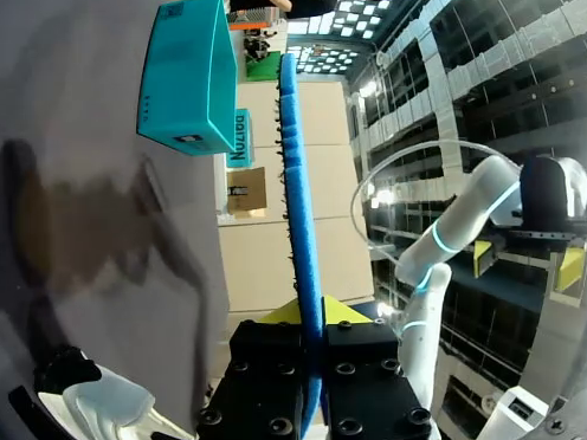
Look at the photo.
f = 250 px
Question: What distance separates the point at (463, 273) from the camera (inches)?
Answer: Approximately 187.7 inches.

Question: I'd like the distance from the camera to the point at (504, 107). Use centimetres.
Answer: Approximately 324.6 centimetres.

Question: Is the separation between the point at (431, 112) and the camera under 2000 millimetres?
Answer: No.

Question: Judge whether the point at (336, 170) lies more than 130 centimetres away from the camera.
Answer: Yes.

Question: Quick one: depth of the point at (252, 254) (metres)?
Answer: Approximately 2.253 metres.

